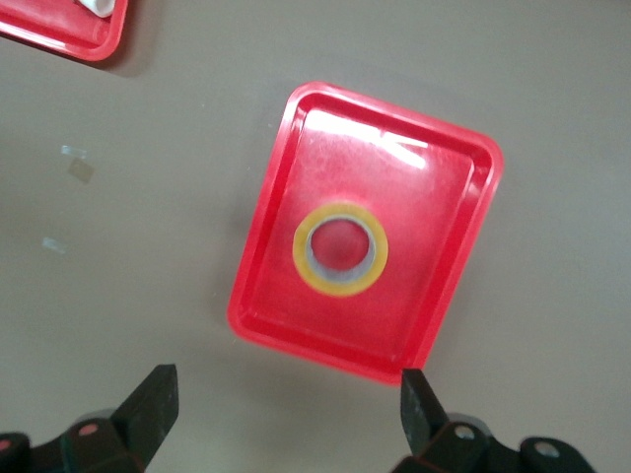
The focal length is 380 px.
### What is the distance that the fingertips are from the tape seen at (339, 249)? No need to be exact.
34 centimeters

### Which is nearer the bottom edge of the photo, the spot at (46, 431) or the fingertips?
the spot at (46, 431)

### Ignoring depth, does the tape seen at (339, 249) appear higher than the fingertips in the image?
yes

